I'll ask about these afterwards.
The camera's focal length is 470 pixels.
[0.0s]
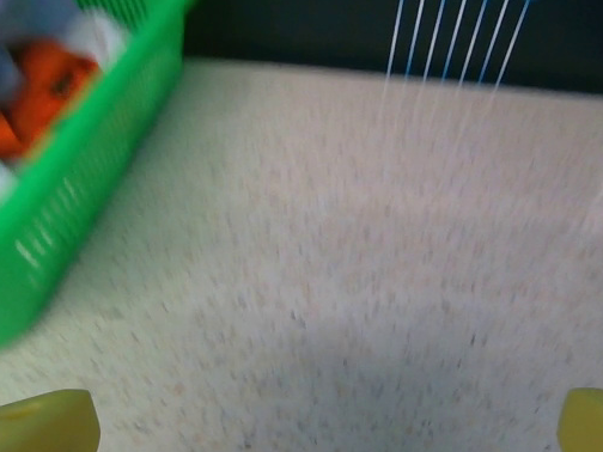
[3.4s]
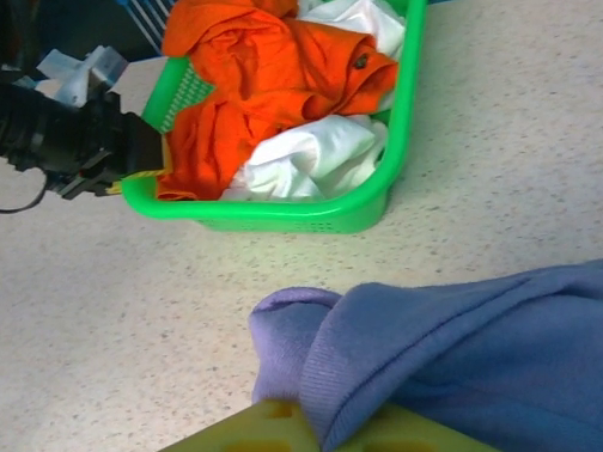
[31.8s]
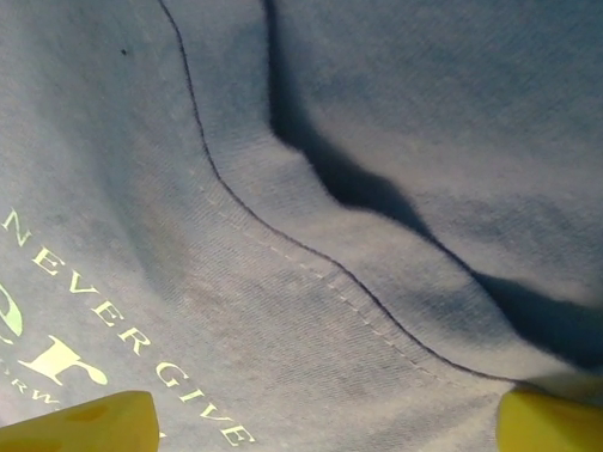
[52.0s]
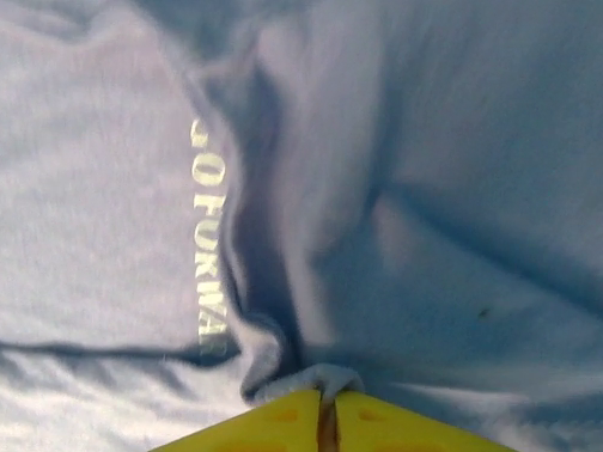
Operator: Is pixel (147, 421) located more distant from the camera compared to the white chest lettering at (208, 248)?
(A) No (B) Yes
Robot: (B) Yes
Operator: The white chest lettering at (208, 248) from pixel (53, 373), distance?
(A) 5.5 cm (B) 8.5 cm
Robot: (B) 8.5 cm
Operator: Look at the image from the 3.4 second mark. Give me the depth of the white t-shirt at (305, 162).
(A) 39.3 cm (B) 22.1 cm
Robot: (A) 39.3 cm
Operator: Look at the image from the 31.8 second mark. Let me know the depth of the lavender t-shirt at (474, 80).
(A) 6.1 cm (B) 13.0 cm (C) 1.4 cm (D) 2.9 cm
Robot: (A) 6.1 cm
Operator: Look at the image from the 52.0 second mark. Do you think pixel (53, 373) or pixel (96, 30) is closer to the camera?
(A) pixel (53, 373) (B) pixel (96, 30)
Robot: (B) pixel (96, 30)
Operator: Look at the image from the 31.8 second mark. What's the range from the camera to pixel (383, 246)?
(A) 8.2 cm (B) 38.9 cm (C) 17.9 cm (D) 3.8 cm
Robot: (A) 8.2 cm
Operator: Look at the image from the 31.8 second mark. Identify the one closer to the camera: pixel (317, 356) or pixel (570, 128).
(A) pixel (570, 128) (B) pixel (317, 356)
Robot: (A) pixel (570, 128)
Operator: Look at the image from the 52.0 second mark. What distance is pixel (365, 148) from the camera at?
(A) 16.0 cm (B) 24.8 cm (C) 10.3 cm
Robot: (C) 10.3 cm
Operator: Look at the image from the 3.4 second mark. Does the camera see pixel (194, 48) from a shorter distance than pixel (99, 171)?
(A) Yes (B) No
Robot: (B) No
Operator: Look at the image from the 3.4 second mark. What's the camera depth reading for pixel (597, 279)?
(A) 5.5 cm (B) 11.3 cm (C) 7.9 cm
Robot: (B) 11.3 cm
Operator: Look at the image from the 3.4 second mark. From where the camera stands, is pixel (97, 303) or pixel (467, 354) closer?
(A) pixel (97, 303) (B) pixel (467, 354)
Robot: (B) pixel (467, 354)
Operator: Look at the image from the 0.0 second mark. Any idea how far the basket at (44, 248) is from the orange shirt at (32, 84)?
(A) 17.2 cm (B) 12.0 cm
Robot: (B) 12.0 cm
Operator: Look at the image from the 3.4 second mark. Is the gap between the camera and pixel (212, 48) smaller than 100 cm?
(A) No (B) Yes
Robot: (B) Yes
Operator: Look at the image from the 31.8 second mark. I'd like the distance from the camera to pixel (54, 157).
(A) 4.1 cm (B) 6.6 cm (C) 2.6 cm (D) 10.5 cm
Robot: (D) 10.5 cm
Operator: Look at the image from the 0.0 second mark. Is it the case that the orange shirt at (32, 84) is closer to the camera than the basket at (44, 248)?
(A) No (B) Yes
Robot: (A) No
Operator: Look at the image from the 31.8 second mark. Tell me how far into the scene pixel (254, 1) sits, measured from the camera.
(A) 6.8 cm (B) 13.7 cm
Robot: (A) 6.8 cm
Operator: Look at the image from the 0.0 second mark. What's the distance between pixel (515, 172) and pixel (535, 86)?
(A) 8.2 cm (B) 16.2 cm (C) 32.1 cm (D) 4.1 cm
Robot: (B) 16.2 cm
